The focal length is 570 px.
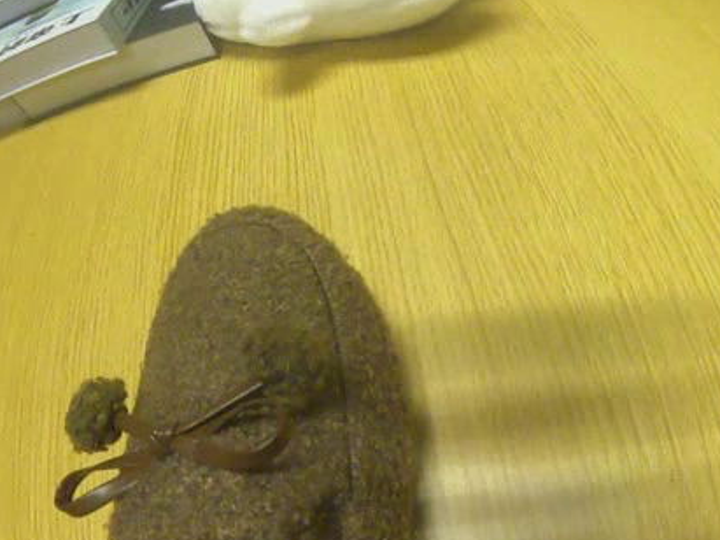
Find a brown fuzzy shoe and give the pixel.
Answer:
(270, 397)

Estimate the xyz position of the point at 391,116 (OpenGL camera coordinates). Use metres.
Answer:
(0.015, 0.092, -0.290)

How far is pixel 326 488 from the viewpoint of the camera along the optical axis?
14.2 centimetres

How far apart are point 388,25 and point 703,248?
0.223 meters

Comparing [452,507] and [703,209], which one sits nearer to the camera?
[452,507]

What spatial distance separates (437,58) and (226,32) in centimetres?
13.3

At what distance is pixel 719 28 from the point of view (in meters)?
0.303

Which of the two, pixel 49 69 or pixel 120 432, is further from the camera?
pixel 49 69

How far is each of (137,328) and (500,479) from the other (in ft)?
0.561

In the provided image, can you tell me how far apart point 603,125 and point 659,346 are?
135 millimetres

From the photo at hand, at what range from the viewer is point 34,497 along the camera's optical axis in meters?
0.208

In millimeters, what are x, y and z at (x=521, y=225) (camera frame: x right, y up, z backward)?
(67, 23, -235)

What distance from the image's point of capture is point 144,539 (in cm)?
13.6

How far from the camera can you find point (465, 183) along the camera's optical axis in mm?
254

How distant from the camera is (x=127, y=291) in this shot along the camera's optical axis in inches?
10.19

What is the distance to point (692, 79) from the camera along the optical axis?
0.273 metres

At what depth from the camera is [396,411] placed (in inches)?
6.75

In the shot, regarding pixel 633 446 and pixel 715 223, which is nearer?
pixel 633 446
